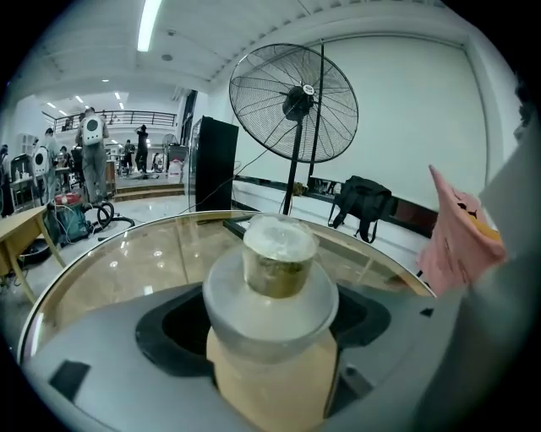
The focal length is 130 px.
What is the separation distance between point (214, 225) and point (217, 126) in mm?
1321

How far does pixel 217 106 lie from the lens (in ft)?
8.050

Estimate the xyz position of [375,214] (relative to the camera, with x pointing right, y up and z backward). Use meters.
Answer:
(0.882, 0.006, -0.891)

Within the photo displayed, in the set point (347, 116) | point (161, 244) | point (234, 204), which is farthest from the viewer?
point (234, 204)

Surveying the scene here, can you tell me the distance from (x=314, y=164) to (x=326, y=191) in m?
0.379

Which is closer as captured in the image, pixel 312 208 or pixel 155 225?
pixel 155 225

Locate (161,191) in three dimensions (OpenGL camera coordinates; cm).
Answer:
(-263.1, 58.8, -249.2)

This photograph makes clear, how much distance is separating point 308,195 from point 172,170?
142.69 inches

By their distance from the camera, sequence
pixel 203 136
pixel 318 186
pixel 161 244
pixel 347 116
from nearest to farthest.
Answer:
pixel 161 244, pixel 347 116, pixel 203 136, pixel 318 186

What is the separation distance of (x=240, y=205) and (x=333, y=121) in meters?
1.907

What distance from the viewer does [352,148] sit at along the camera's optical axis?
1.129m

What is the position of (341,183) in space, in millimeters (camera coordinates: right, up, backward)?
(795, 360, -1305)

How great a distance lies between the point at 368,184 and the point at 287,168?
1.087 meters

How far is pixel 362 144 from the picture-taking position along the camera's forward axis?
1047 mm

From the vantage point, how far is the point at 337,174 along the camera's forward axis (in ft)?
4.234

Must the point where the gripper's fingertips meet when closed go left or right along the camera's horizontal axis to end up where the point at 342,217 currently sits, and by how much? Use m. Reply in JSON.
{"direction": "right", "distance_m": 0.658}

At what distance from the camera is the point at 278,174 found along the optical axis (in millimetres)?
1879

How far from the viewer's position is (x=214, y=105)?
2573 millimetres

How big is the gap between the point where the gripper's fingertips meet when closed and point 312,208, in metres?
1.328

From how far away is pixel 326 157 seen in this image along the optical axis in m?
0.689

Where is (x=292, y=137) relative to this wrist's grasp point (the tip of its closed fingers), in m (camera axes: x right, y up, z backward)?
(0.134, 0.545, -0.617)

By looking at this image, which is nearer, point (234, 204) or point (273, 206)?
point (273, 206)

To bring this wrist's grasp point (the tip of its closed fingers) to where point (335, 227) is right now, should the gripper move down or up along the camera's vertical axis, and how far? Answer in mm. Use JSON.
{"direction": "down", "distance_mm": 63}

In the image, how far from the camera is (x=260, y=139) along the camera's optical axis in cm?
65.4

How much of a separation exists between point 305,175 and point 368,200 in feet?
2.853

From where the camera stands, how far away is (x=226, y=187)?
147.1cm

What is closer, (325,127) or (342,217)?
(325,127)
